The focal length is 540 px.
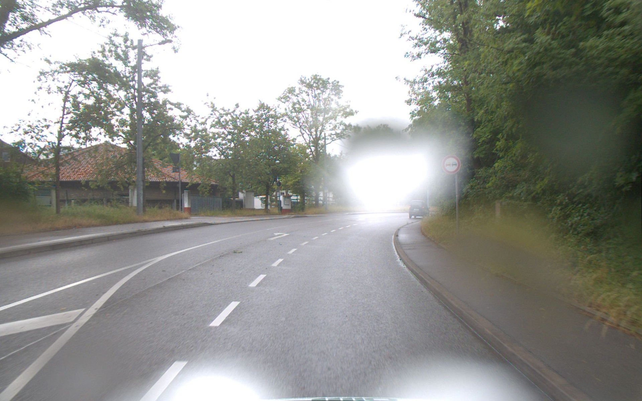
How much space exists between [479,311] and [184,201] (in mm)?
34583

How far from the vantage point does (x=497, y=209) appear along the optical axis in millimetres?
19101

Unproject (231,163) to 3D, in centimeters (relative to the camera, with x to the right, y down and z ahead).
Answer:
(-695, -234, 3963)

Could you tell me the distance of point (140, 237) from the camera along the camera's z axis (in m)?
18.6

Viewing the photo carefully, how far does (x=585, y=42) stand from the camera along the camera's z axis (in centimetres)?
704

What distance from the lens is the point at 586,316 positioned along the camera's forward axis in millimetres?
6319

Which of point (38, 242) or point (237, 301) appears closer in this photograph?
point (237, 301)

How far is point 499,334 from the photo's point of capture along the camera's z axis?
5.91 meters

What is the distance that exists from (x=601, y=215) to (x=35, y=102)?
20669 mm

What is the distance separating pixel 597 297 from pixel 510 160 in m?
10.7

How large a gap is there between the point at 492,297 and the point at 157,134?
2427 centimetres

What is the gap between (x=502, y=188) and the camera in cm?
1750

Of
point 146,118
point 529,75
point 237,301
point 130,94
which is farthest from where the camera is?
point 146,118

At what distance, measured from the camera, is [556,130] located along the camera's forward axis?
995cm

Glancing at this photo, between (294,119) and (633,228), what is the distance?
56.9 meters

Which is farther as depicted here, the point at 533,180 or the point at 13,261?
the point at 533,180

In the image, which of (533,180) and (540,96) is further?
(533,180)

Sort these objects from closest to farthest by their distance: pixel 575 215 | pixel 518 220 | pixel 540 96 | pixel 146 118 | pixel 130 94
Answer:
1. pixel 540 96
2. pixel 575 215
3. pixel 518 220
4. pixel 130 94
5. pixel 146 118

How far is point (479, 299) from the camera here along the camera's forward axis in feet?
25.9

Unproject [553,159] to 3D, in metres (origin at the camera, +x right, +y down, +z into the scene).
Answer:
(5.55, -0.87, 13.20)

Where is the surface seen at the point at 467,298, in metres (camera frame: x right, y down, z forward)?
(2.09, 1.43, 7.97)

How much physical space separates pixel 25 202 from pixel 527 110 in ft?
77.9

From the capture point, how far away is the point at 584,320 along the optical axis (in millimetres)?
6239
